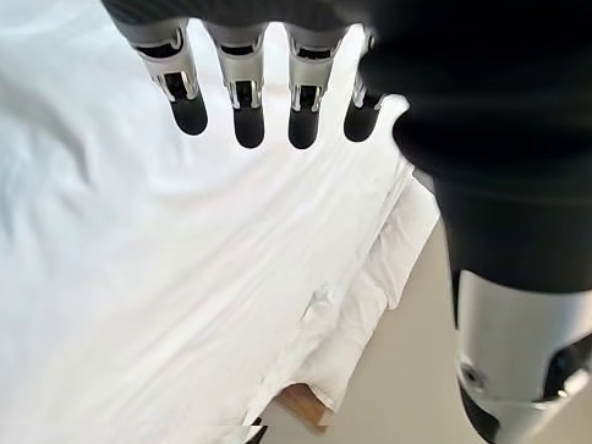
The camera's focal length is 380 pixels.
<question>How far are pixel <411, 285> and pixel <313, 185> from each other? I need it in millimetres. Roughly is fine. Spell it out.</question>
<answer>One thousand eighty-one millimetres</answer>
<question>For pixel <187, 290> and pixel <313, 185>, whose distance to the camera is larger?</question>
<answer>Pixel <313, 185></answer>
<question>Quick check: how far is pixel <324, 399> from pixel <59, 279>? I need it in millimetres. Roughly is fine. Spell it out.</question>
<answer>One thousand four hundred fifty-six millimetres</answer>
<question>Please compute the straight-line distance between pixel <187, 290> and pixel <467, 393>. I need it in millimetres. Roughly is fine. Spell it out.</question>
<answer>Three hundred fifty-three millimetres</answer>
